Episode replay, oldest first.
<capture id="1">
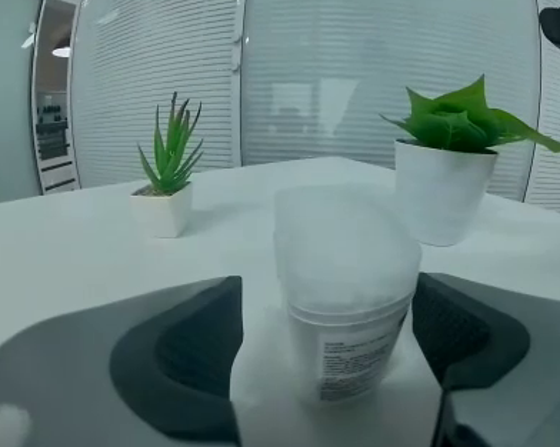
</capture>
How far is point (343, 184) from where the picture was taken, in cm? ~36.7 cm
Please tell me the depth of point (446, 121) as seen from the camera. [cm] ~12.4 cm
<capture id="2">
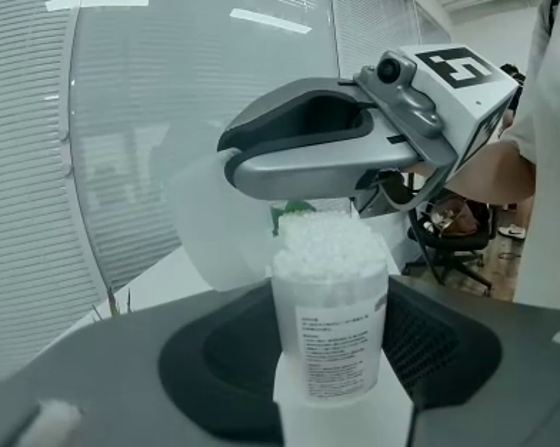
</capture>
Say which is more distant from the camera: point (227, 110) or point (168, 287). point (227, 110)
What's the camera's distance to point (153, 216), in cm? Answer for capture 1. ~20.9 cm
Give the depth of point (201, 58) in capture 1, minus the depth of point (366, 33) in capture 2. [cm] -24.0 cm
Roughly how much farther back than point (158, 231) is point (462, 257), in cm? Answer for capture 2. ~62.4 cm
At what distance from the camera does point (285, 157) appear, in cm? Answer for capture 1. ~67.8 cm
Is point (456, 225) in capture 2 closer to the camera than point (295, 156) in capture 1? no
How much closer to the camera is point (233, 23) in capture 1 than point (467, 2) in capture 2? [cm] 47.6 cm
